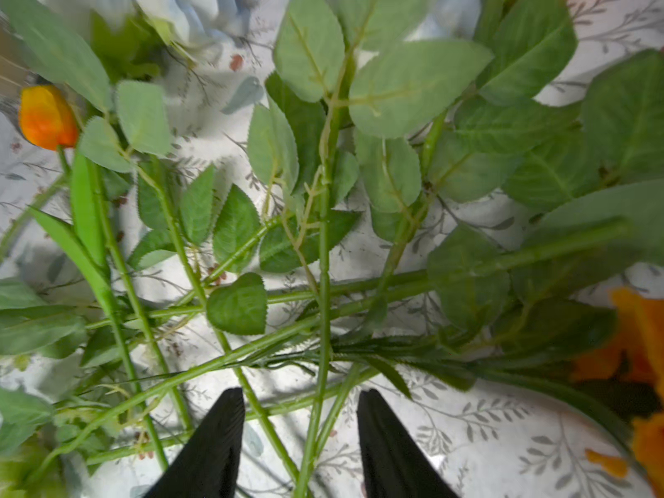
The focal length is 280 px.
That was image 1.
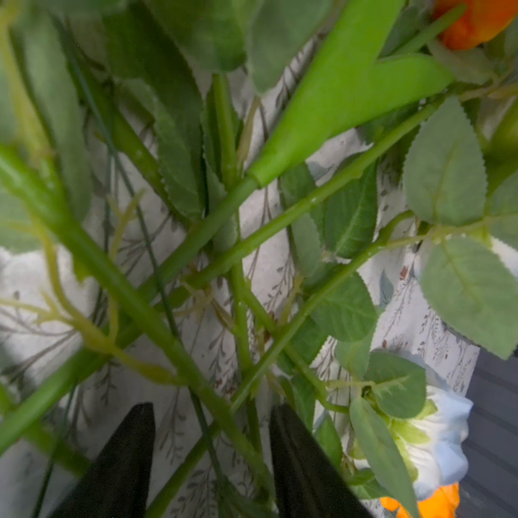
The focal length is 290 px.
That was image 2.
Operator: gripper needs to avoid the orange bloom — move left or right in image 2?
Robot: Left.
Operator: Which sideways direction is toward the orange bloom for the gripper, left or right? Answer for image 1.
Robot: Left.
